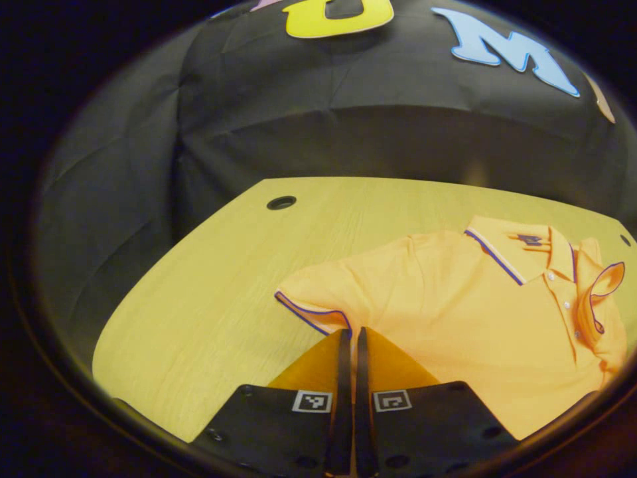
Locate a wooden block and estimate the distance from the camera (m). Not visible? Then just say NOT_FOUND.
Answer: NOT_FOUND
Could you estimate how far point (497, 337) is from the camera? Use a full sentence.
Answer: The distance between the lens and point (497, 337) is 0.113 meters.
